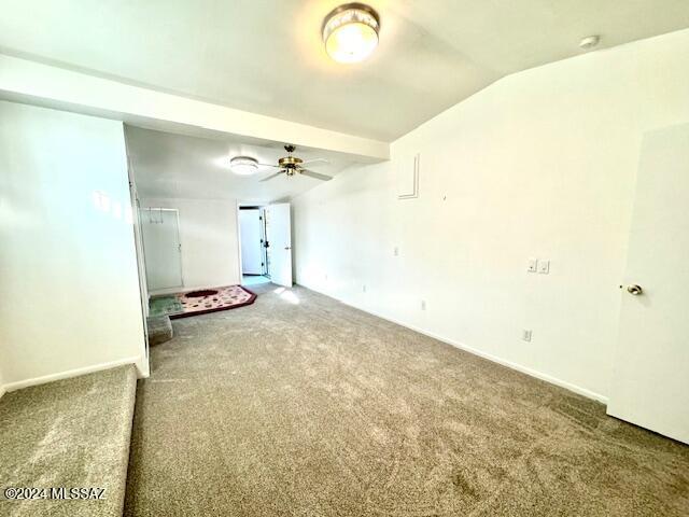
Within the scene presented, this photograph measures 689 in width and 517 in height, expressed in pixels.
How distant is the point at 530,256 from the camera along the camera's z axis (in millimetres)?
2422

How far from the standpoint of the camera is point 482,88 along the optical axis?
8.61 ft

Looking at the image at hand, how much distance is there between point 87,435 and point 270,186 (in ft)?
15.0

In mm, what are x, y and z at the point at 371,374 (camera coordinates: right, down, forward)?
(260, 1094, 2510)

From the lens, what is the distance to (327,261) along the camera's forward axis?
5.32m

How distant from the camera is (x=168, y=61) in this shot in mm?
1867

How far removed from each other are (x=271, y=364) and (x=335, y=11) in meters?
2.87

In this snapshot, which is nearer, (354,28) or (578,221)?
(354,28)

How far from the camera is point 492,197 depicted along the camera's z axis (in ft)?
8.71

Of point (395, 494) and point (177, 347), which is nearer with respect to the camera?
point (395, 494)

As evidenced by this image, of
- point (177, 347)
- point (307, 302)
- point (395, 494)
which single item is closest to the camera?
point (395, 494)

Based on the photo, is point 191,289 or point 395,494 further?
point 191,289

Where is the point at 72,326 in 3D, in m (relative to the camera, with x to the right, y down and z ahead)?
(-2.26, 0.57, 2.21)

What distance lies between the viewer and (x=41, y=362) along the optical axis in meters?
2.12

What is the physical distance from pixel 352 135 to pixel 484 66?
5.00 feet

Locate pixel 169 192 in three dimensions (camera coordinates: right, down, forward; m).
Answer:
(-3.33, -1.26, 5.05)

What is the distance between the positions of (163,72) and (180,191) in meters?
3.60

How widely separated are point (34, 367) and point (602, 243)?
4.53m

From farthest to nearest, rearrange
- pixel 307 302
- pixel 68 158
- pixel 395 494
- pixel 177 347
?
pixel 307 302 > pixel 177 347 > pixel 68 158 > pixel 395 494

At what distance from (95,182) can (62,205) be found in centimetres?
28

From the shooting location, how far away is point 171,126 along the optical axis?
7.59ft

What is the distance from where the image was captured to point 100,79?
1941 mm

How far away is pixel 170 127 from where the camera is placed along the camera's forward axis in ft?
7.70
